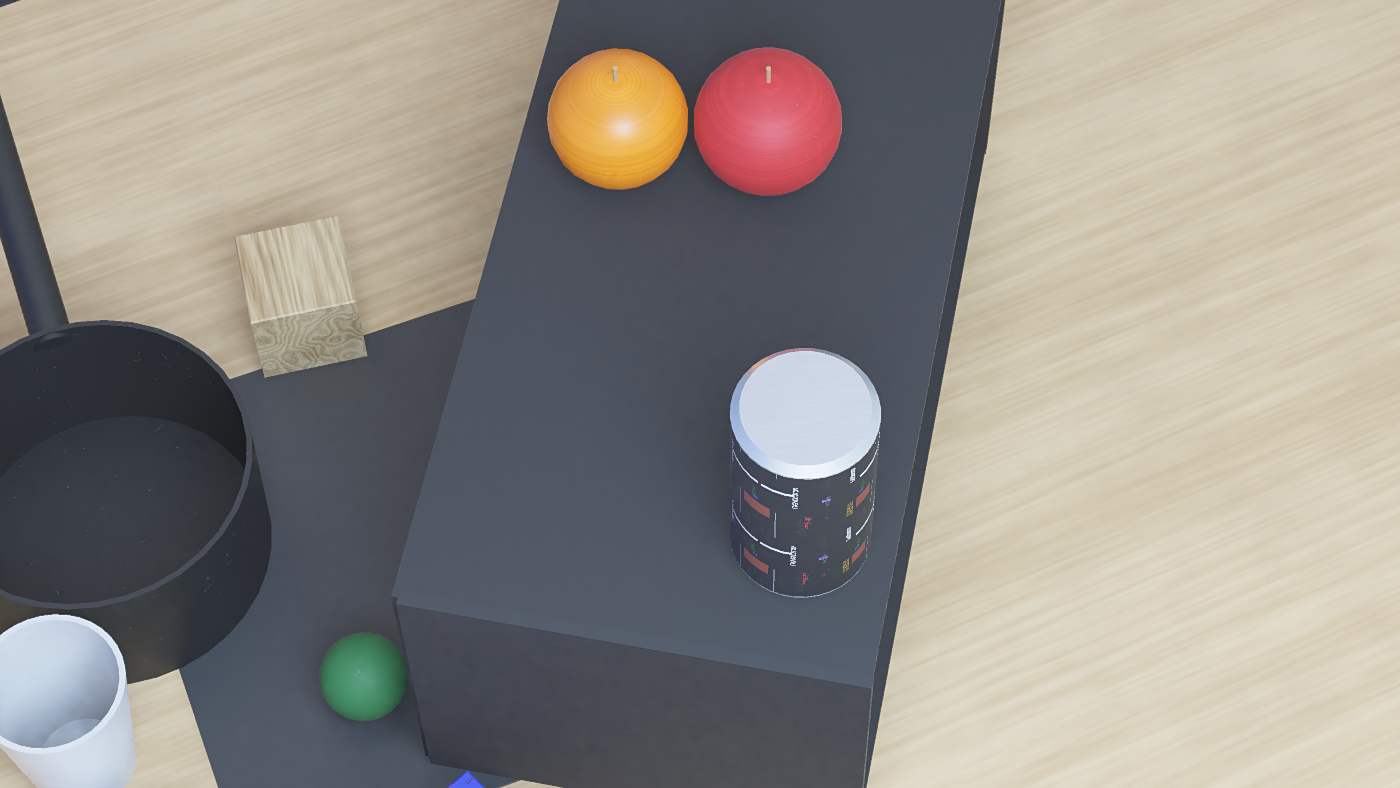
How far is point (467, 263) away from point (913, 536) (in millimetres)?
305

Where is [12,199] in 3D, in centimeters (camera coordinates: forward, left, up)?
(161.5, 36.7, 10.4)

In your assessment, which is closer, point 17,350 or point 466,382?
point 466,382

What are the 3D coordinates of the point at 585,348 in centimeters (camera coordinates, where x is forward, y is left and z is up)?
(147.7, 5.6, 2.2)

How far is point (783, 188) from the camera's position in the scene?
1.491m

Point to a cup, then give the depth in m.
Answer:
(65,703), 1.562 m

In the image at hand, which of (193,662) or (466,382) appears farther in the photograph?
(193,662)

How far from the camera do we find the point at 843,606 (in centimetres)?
140.4

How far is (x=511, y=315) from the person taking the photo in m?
1.487

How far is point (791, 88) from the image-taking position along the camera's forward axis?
1.473 meters

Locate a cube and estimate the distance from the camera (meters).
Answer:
(300, 296), 1.642 meters

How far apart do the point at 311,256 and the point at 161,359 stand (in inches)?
4.08

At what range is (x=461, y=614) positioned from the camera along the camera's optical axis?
1.403m

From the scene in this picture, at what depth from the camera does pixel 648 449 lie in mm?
1448

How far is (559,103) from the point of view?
148.7 cm

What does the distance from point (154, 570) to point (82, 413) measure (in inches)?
4.07

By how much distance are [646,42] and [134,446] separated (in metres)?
0.363

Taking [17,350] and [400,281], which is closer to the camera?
[17,350]

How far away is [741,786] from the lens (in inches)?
59.40
